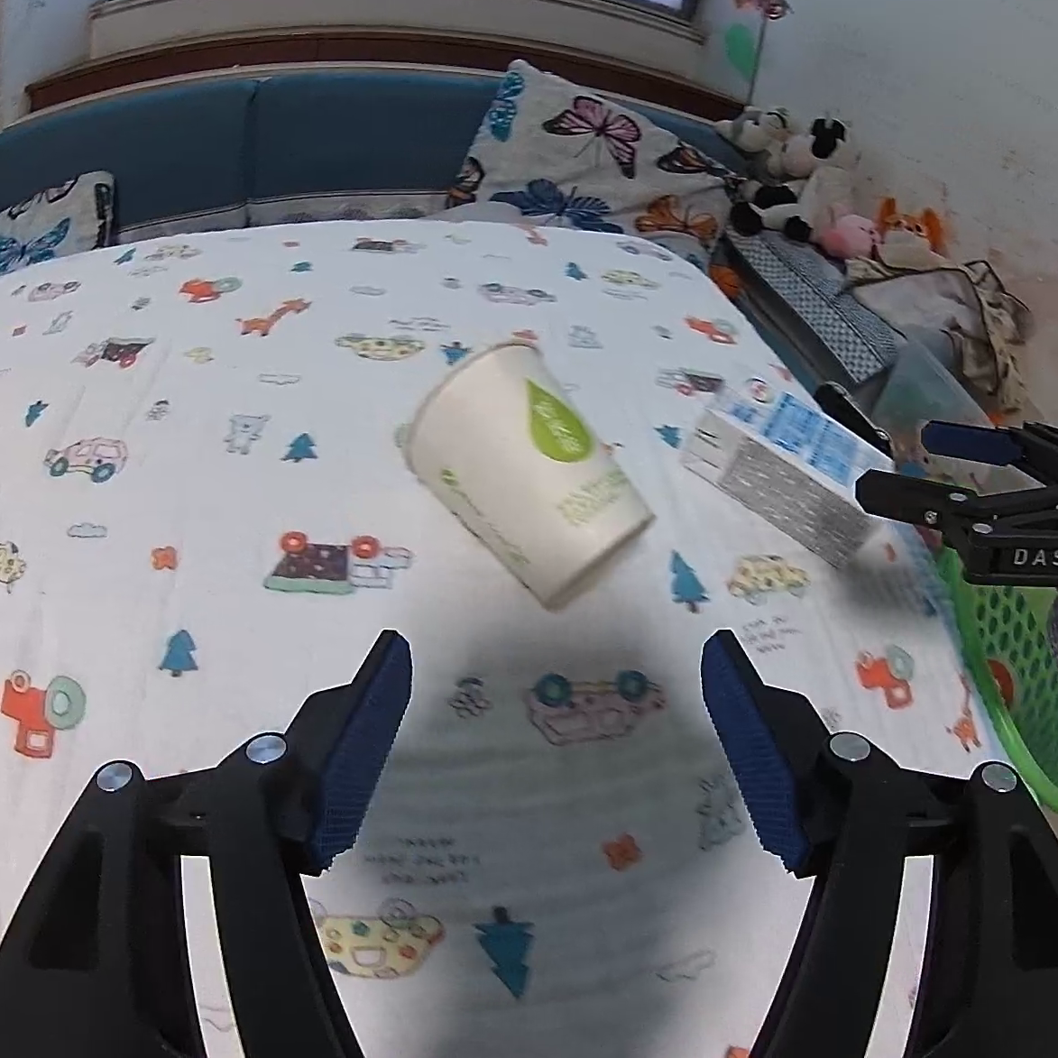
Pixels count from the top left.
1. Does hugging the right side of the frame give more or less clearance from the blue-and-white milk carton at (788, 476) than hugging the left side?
less
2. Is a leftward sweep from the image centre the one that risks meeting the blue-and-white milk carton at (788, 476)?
no
